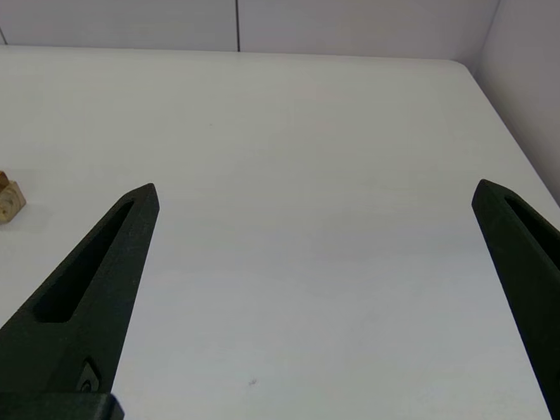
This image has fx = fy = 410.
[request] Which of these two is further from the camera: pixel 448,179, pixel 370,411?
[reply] pixel 448,179
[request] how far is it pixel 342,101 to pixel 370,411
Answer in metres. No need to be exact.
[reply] 0.41 meters
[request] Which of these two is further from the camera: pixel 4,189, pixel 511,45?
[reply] pixel 511,45
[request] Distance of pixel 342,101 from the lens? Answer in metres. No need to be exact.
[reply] 0.56 meters
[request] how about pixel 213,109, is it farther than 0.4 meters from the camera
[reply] yep
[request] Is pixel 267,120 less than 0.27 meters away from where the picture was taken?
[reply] nope
